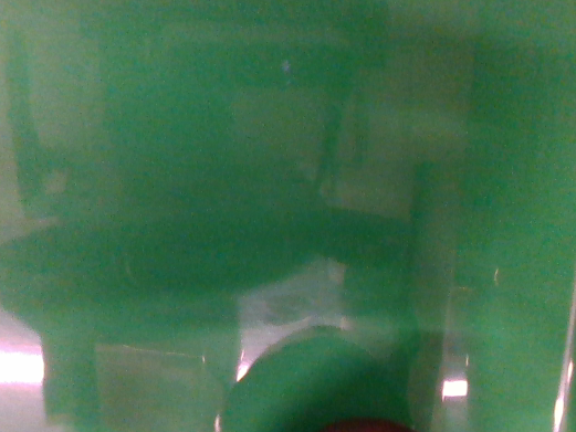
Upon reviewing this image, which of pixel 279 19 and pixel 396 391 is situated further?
pixel 396 391

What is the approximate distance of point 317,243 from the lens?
151mm

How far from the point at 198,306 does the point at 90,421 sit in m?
0.036

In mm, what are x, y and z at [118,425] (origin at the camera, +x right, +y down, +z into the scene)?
(-38, 48, 153)

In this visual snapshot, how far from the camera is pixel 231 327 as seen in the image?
152 millimetres

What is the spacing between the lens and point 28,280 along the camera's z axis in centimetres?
14.3

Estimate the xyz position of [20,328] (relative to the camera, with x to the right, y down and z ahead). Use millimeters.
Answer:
(-57, 24, 145)

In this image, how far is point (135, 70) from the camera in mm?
137

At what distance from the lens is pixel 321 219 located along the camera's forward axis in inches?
5.92

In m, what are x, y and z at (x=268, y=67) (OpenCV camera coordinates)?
(-0.004, -0.031, 0.141)

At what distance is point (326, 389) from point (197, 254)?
0.045 meters

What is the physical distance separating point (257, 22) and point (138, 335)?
0.235 ft

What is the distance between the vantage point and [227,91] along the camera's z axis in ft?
0.462

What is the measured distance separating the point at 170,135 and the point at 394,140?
0.048 m

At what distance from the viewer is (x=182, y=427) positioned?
155 mm

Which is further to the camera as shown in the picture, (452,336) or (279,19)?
(452,336)

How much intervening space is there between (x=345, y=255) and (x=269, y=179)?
25mm

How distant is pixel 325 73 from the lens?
0.143m

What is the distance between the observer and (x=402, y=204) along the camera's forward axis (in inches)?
6.00

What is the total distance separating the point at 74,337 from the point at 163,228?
0.031 metres
